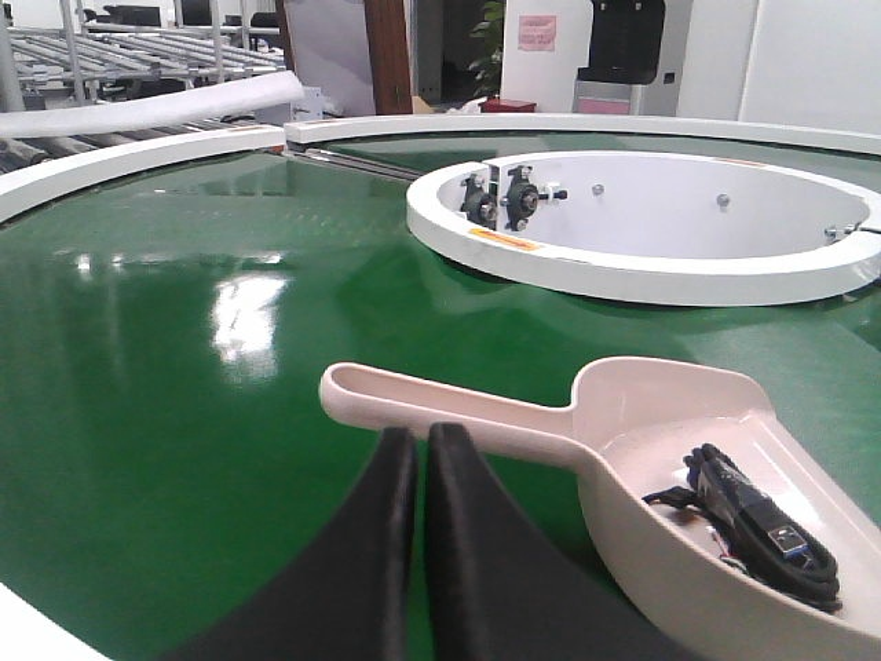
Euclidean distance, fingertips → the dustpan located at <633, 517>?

about 18.7 cm

